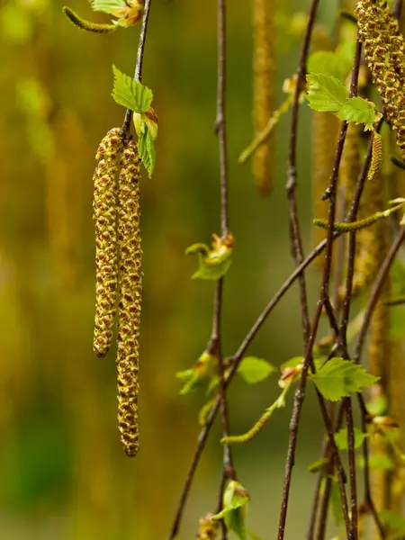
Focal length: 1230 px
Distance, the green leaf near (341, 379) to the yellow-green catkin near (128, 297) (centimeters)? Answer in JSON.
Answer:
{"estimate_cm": 5.0}
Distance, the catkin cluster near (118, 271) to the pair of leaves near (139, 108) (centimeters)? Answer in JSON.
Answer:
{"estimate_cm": 3.1}
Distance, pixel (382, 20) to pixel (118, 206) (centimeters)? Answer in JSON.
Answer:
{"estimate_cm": 5.9}
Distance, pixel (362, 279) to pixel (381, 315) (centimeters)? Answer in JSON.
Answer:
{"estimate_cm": 1.8}
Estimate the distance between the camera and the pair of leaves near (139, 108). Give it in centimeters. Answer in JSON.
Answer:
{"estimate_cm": 22.2}
